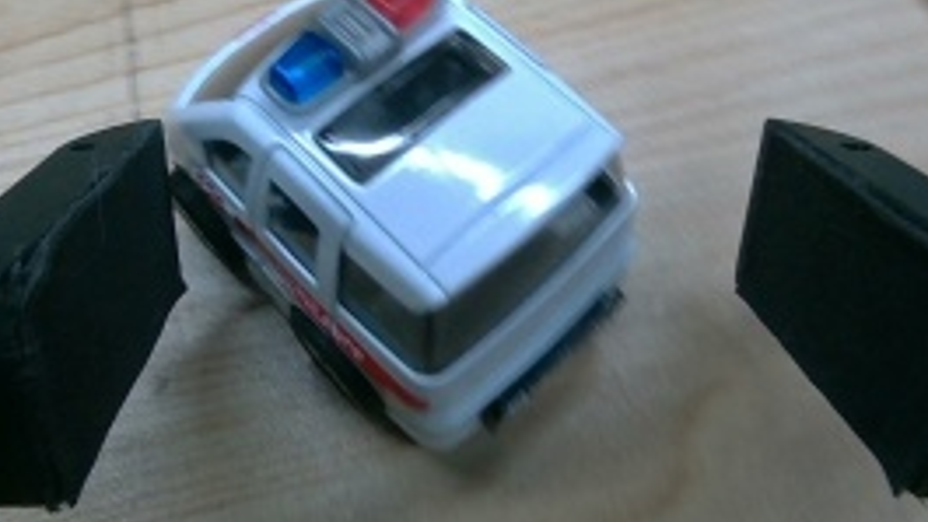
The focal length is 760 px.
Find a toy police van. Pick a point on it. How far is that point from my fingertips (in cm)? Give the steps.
Where the fingertips would meet: pixel (450, 160), depth ≈ 10.8 cm
Toy police van: pixel (397, 183), depth ≈ 8.7 cm
Ahead = object depth - fingertip depth = 8.7 - 10.8 = -2.1 cm
Right of the fingertips ≈ -0.7 cm
Down from the fingertips ≈ 0.4 cm
Straight-line distance = √(ahead² + right² + down²) = √((-2.1)² + (-0.7)² + 0.4²) = 2.2 cm
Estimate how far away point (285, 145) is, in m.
0.09
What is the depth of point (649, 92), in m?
0.13
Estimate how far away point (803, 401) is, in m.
0.10
